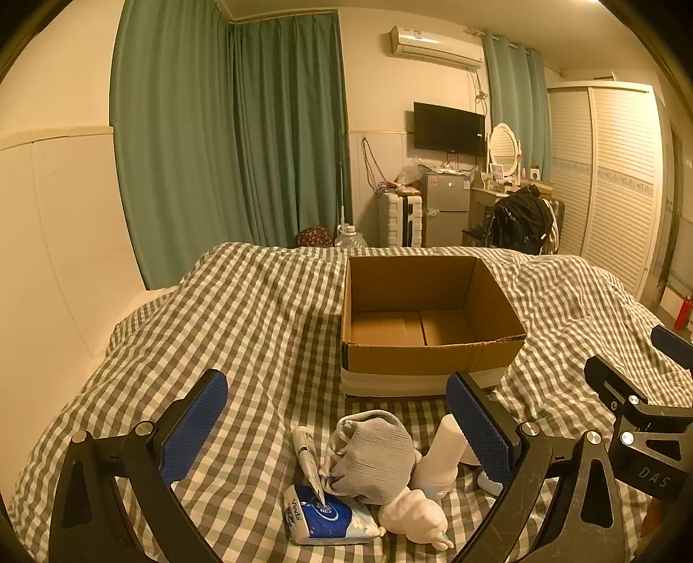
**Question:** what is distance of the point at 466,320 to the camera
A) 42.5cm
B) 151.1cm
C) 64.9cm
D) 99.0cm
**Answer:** A

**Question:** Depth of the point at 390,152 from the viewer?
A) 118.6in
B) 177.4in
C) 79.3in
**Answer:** C

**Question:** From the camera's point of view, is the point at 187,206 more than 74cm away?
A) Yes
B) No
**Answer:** A

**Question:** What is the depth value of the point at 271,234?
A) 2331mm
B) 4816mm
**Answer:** A

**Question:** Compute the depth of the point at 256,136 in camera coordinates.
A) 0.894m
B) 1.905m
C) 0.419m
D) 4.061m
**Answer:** B

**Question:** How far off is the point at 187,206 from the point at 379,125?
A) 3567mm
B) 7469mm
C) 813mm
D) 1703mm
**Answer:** D

